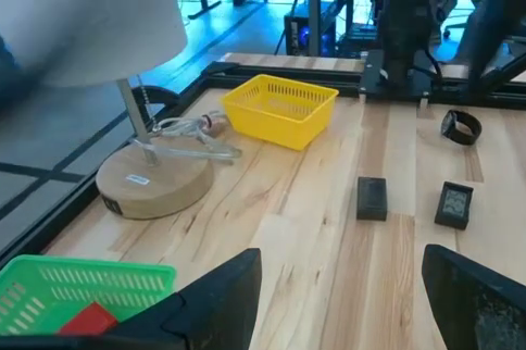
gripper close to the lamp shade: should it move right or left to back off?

Right

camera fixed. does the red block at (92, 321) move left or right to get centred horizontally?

Right

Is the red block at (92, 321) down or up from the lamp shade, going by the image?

Down

